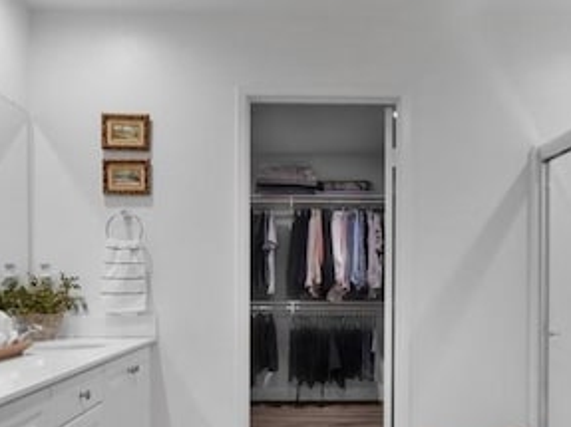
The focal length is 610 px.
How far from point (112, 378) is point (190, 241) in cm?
86

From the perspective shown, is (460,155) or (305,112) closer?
(460,155)

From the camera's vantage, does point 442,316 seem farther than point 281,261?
No

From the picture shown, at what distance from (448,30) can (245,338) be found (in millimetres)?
1754

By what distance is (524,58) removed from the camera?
298 cm

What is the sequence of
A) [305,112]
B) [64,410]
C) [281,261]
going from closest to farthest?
[64,410] < [305,112] < [281,261]

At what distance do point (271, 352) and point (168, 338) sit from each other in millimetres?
2741

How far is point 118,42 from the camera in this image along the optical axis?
3.08 meters

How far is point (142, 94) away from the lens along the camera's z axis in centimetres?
305

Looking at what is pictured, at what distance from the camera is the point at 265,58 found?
9.98 feet

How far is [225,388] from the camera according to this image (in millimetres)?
2857

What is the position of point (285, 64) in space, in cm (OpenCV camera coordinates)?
(1, -69, 304)

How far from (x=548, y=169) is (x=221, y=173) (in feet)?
5.00

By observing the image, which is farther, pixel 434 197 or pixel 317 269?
pixel 317 269

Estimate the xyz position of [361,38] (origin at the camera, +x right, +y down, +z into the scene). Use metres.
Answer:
(0.37, -0.82, 3.03)

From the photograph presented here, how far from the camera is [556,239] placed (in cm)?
269

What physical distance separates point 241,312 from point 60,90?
1.35 m

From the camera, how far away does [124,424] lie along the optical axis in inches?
93.2

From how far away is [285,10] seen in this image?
3003 millimetres

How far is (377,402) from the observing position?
5631mm

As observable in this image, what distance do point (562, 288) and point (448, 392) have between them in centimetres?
70

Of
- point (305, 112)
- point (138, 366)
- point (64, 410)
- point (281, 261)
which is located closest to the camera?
point (64, 410)

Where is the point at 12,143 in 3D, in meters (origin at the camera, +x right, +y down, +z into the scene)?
(-1.20, -0.29, 2.89)
